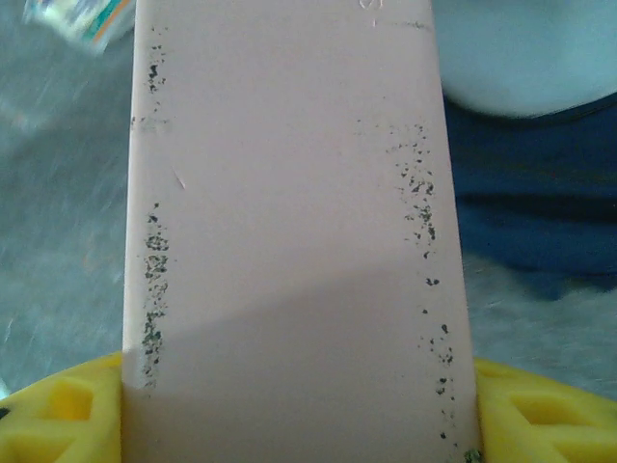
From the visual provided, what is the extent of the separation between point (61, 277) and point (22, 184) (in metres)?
0.098

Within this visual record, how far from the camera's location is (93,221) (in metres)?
0.279

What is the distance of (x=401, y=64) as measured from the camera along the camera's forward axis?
8.1cm

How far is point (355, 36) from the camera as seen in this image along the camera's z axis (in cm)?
8.1

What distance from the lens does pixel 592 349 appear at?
0.665 ft

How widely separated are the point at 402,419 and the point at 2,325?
0.984ft

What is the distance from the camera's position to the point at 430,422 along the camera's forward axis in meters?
0.065

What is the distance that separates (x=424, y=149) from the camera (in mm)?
77

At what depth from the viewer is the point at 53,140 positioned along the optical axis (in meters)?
0.317

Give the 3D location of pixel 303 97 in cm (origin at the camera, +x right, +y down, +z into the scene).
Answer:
(-0.2, -2.7, 7.8)

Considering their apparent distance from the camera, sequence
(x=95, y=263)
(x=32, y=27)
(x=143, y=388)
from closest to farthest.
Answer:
1. (x=143, y=388)
2. (x=95, y=263)
3. (x=32, y=27)

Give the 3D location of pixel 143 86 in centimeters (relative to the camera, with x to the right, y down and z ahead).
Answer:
(-3.5, -2.9, 7.7)

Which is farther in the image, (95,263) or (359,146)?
(95,263)

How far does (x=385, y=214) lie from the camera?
74 mm

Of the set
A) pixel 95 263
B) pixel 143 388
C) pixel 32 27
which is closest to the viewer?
pixel 143 388

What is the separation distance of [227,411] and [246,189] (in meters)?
0.040

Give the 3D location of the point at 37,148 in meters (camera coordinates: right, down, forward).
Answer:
(-0.234, -0.068, 0.317)

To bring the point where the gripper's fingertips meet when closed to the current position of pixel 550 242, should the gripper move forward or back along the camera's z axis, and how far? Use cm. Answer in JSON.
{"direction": "forward", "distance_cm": 12.9}

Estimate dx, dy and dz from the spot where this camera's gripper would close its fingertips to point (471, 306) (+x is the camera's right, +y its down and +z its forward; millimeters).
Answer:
(93, 10, 126)

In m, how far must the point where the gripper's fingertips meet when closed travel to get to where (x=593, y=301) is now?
0.198

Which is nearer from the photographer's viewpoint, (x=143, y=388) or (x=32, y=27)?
(x=143, y=388)

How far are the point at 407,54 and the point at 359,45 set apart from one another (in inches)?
0.42

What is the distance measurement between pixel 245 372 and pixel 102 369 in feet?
0.098

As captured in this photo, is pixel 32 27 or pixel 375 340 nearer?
pixel 375 340

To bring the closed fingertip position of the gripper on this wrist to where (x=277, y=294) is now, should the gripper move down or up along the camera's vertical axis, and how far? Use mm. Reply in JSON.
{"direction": "up", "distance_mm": 23}

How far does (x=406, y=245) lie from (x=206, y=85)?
2.05 inches

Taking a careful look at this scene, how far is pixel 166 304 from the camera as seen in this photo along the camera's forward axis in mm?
70
